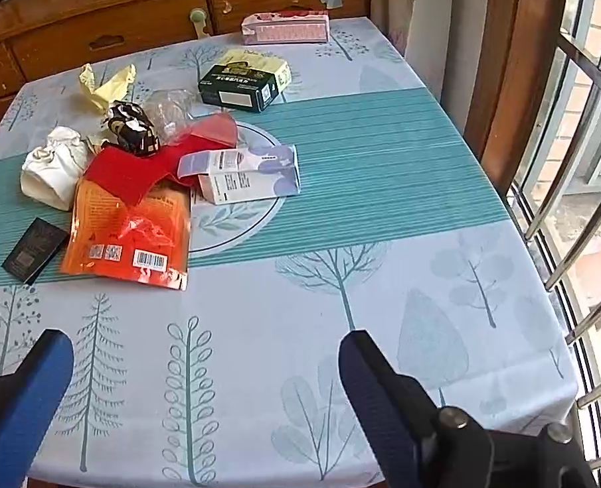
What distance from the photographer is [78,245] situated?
13.03 inches

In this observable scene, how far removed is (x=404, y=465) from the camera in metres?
0.08

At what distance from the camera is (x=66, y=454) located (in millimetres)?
252

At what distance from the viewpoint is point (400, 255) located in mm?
360

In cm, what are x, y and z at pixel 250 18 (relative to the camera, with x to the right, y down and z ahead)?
(-6.7, -36.2, 58.8)

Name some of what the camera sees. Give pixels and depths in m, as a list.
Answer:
- pink tissue pack [283, 28]: 0.581 m
- orange packet [129, 235]: 0.337 m

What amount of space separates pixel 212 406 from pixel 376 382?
0.22m

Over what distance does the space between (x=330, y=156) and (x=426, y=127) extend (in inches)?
5.11

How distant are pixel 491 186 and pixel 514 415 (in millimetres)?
234

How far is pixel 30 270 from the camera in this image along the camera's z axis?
1.151ft

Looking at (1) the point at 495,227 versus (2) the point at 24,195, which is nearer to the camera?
(1) the point at 495,227

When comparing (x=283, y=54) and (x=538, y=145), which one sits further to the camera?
(x=538, y=145)

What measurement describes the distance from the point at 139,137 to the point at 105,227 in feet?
0.40

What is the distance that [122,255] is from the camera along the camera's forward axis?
0.33 metres

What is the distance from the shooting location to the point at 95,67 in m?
0.61

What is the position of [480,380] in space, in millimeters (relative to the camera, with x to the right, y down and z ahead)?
(145, 106, 288)

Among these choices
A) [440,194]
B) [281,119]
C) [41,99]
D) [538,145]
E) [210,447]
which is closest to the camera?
[210,447]

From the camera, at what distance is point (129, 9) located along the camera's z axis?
70.3 cm
